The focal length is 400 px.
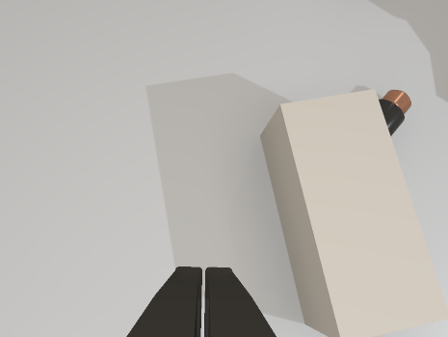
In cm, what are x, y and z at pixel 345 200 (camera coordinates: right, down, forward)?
(5.7, 1.5, 19.1)

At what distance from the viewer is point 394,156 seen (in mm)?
198

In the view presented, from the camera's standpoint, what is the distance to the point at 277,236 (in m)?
0.24

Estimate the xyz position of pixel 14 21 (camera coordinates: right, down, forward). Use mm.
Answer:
(-137, -96, 250)

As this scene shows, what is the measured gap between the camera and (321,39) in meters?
0.27

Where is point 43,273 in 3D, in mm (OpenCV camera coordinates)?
(-99, 57, 221)

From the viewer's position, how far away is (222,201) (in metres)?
0.24

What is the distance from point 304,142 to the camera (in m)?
0.20

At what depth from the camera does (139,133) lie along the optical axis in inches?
9.56

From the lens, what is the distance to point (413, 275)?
0.613 feet

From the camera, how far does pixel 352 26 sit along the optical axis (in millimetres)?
275

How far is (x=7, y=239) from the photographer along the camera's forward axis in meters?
0.22
